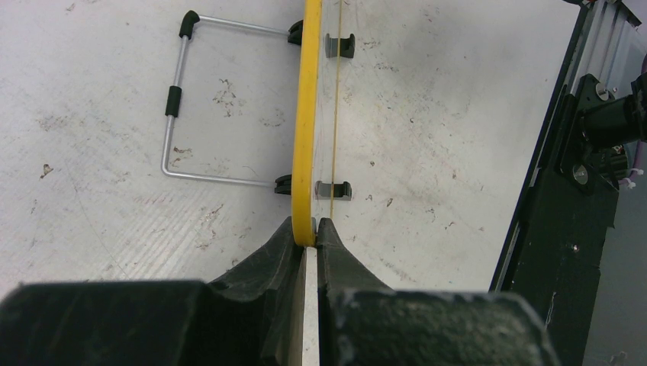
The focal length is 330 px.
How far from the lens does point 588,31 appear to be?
53.2 cm

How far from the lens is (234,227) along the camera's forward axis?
0.290 meters

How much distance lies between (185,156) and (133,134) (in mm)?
44

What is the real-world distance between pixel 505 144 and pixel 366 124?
20.2 centimetres

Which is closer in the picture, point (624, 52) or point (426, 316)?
point (426, 316)

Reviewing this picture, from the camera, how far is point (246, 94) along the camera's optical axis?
1.040 feet

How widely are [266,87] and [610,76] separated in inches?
22.42

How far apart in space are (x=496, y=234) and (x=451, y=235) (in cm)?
6.8

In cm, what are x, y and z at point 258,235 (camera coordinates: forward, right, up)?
(29.5, -5.7, -4.4)

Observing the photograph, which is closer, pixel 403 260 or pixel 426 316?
pixel 426 316

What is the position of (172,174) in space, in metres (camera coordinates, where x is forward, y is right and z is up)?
(0.278, -0.126, 0.010)

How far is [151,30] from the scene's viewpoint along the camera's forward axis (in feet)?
0.976

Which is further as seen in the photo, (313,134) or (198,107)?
(198,107)

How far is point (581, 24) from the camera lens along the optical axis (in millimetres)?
537

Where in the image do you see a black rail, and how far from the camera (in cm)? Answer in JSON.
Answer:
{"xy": [568, 183], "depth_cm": 44.6}

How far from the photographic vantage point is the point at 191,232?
277 mm

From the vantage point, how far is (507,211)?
40.5 cm

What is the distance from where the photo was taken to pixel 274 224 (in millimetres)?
302
